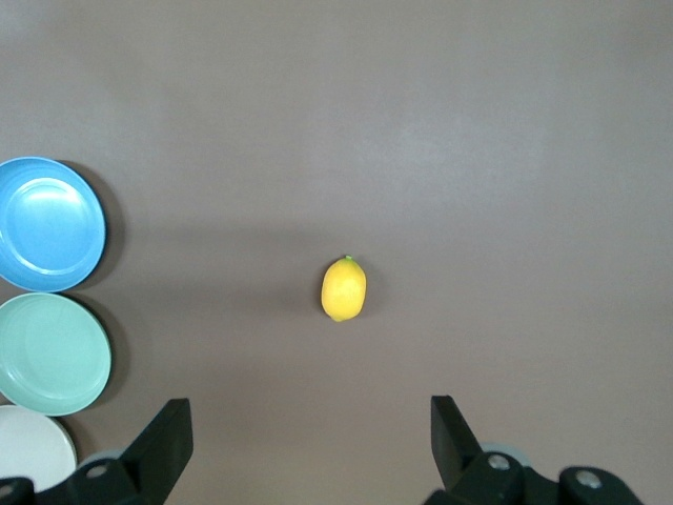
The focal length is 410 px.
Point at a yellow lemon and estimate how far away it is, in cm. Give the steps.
Location: (344, 289)
Opposite edges: (340, 321), (346, 255)
Apparent size = √((346 − 340)² + (321 − 255)²) = 66 px
True size ≈ 9.1 cm
Depth = focal length × true size / apparent size = 410 × 9.1 / 66 = 56.5 cm
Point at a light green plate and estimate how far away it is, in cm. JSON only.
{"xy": [52, 352], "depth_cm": 63.7}
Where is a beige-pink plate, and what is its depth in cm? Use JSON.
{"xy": [32, 461], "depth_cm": 66.7}
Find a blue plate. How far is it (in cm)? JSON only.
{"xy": [47, 223], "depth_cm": 60.1}
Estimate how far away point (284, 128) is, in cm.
57.1
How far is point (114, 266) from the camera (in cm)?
61.6
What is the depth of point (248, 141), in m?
0.577
